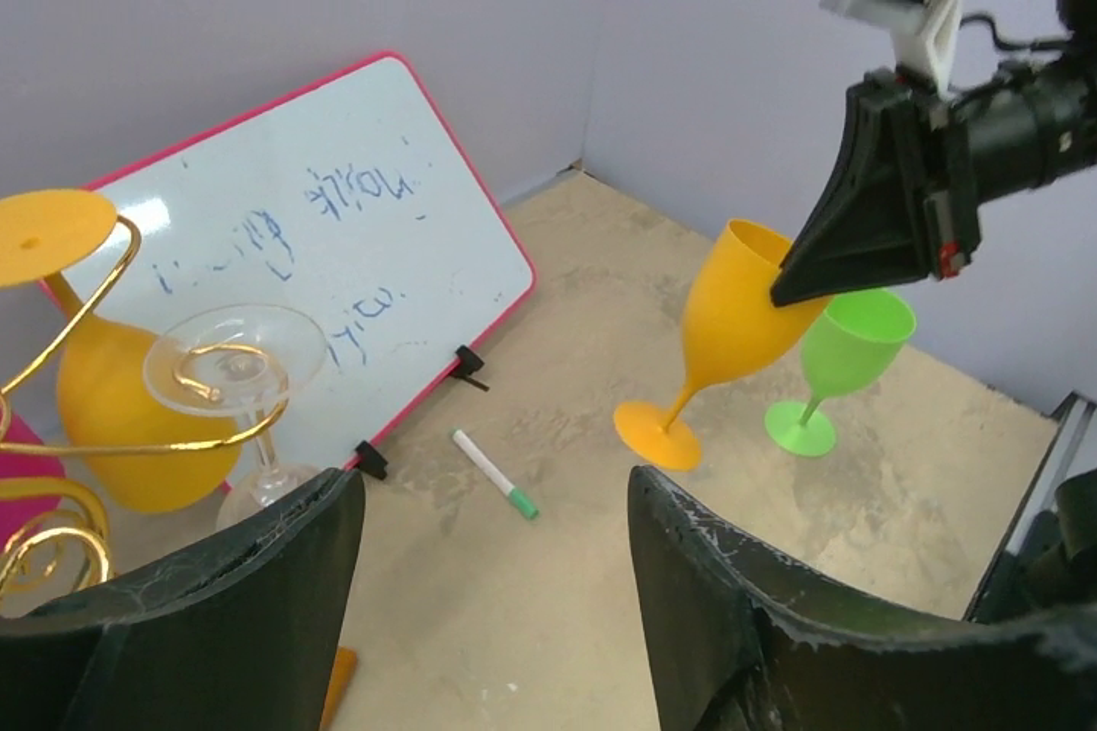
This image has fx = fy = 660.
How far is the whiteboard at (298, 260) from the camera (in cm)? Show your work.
Physical size ≈ 29.5 cm
Edges: (217, 130), (397, 419)
Size in the image = sqrt((397 - 217)^2 + (419 - 130)^2) = 340 px
Distance = focal length * physical size / size in the image = 660 * 29.5 / 340 = 57.3 cm
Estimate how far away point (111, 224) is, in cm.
29.2
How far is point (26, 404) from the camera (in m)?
0.606
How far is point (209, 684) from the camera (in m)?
0.075
